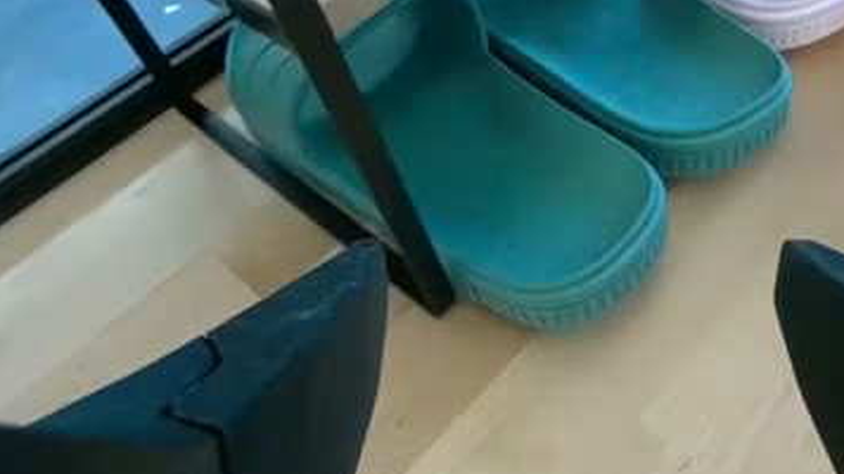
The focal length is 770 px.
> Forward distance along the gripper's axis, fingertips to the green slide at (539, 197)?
17.4 cm or so.
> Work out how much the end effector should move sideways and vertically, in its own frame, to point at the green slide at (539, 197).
It's 0.6 cm to the right and 6.4 cm down in the gripper's frame.
